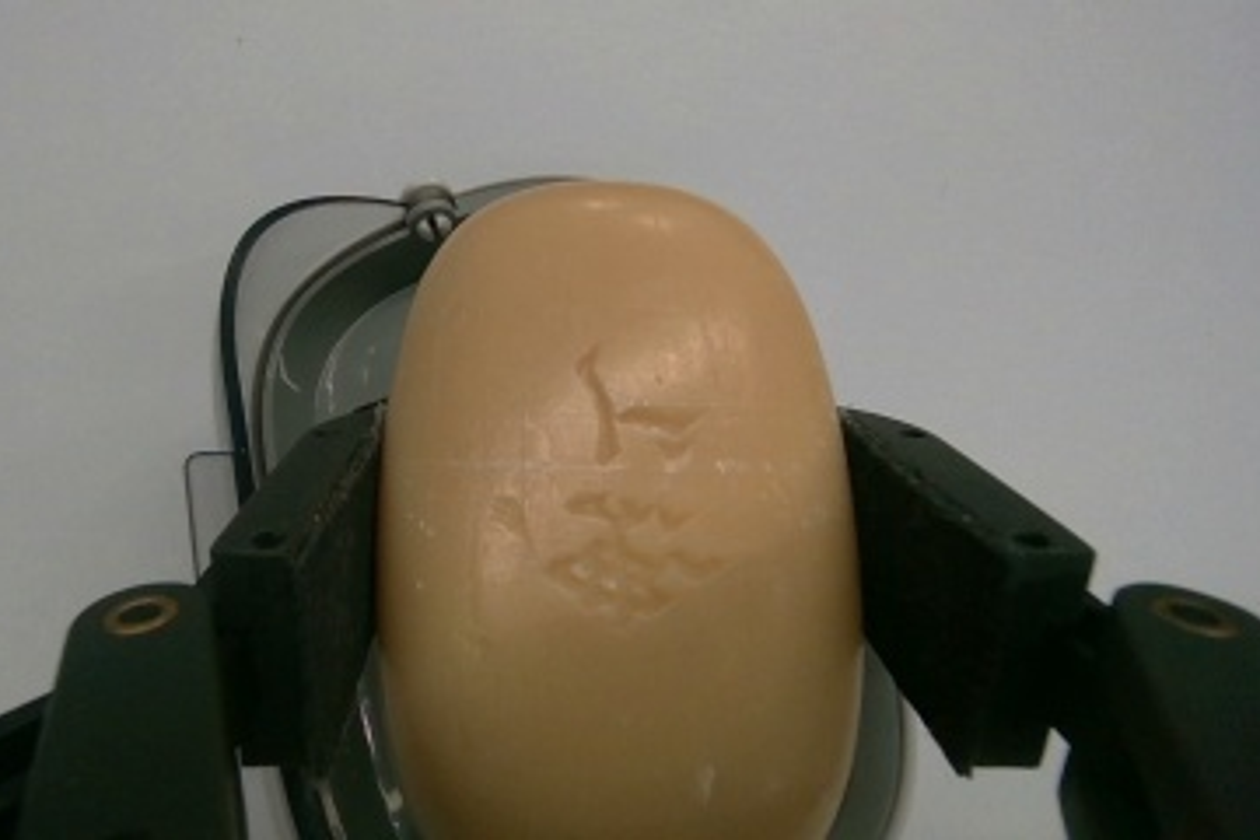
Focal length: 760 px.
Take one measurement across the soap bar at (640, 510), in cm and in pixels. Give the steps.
True size ≈ 5.2 cm
Edge pixels: (383, 510), (848, 510)
Size in the image = 848 - 383 = 465 px
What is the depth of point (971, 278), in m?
0.207
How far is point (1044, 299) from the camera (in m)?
0.206
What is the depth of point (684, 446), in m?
0.081
